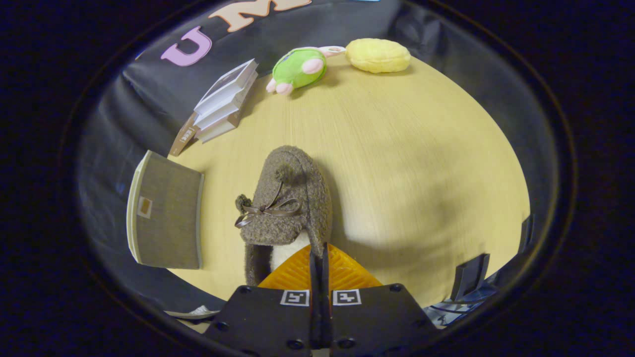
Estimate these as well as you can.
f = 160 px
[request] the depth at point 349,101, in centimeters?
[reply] Roughly 28.7 cm.
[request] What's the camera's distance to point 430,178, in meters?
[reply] Somewhere near 0.198 m.
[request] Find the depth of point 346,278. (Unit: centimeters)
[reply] Depth: 9.2 cm.
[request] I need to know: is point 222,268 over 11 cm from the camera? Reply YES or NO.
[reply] YES
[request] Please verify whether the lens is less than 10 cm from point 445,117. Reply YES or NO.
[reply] NO
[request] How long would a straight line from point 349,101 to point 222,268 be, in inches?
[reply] Close to 18.5 in.
